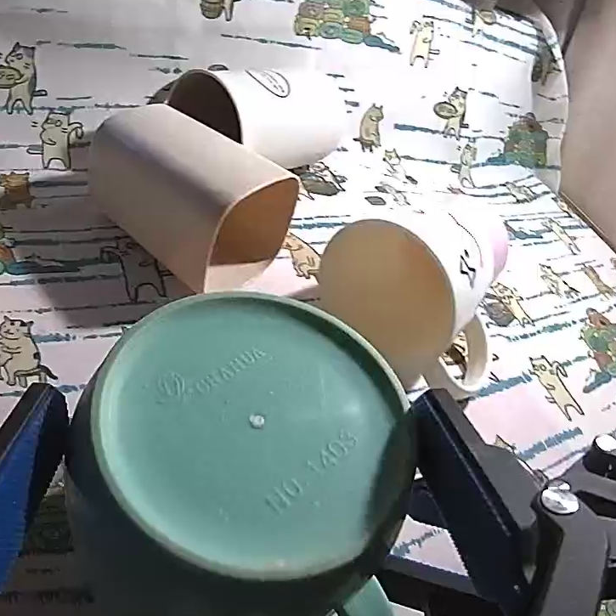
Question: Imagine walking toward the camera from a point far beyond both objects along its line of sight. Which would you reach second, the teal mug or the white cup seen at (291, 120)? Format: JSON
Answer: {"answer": "the teal mug"}

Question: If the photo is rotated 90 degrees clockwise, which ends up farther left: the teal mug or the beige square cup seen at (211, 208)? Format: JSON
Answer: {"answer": "the teal mug"}

